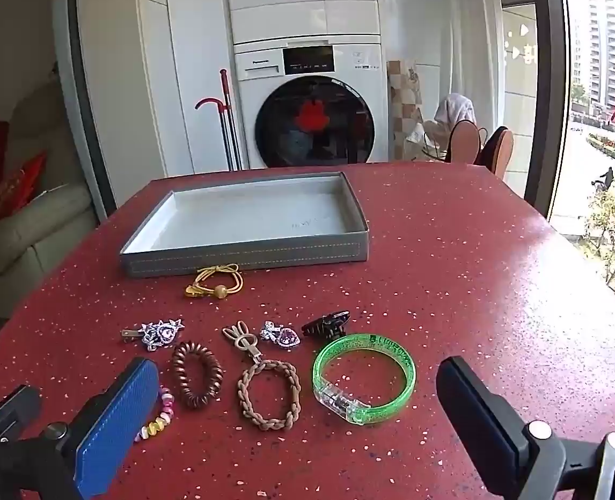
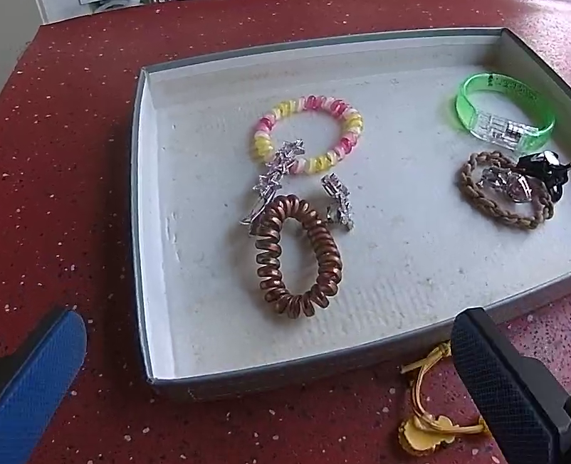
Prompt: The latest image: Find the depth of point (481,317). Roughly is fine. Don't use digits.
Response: ten centimetres

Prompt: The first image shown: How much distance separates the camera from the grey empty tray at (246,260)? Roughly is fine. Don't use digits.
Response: thirty-six centimetres

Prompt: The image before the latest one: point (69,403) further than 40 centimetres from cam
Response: nope

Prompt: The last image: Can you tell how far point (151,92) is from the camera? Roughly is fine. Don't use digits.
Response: twenty-eight centimetres

